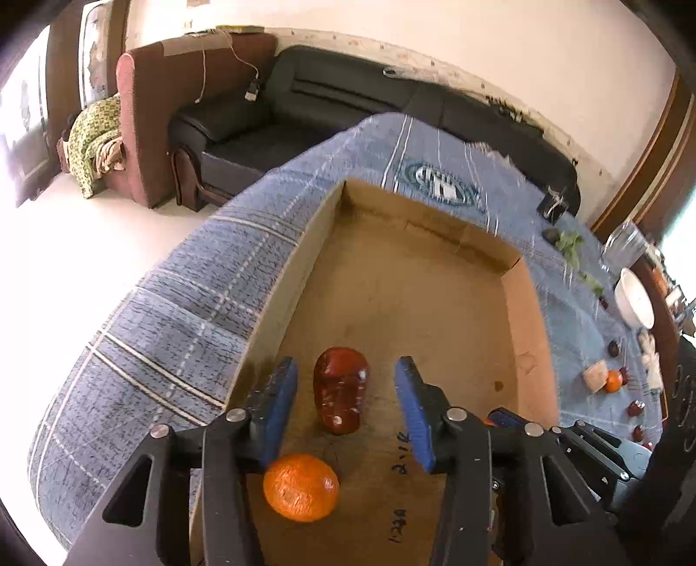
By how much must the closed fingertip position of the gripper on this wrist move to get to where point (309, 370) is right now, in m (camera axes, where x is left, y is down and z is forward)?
(0.022, 0.011, 0.024)

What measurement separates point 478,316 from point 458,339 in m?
0.04

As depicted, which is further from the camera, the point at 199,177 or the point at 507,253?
the point at 199,177

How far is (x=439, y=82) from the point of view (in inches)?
37.83

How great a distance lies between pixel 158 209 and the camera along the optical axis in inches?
46.18

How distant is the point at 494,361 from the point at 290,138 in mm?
1255

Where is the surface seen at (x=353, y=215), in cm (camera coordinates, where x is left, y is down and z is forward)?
(-0.6, -7.4, 24.9)

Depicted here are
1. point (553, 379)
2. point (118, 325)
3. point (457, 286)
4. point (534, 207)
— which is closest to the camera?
point (118, 325)

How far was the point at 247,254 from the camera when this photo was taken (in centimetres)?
18.9

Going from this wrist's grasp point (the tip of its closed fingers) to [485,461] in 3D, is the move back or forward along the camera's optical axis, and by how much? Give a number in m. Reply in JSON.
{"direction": "back", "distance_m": 0.076}

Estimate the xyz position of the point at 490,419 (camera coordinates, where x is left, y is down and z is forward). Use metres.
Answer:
(-0.093, 0.082, 0.142)

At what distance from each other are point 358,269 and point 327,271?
0.03 meters

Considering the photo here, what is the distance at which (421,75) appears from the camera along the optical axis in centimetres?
94.3

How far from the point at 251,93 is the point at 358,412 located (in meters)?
1.55

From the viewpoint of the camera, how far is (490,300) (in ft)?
0.77

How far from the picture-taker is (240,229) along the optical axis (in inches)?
8.00

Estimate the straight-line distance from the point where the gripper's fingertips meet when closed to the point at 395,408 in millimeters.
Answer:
52

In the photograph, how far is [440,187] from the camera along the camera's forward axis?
35.7 centimetres

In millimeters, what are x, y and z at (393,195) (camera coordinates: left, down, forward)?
(-43, -90, 235)

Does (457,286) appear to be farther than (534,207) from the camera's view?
No

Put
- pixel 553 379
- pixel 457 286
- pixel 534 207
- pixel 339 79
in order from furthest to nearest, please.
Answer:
1. pixel 339 79
2. pixel 534 207
3. pixel 457 286
4. pixel 553 379

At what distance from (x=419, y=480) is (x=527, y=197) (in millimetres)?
593

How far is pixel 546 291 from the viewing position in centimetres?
27.6

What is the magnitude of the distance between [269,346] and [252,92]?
1.51m

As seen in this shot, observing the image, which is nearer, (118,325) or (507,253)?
(118,325)

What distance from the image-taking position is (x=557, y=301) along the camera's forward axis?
273 millimetres

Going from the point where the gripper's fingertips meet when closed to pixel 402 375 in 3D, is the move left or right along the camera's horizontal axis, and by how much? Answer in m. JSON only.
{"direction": "right", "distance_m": 0.024}
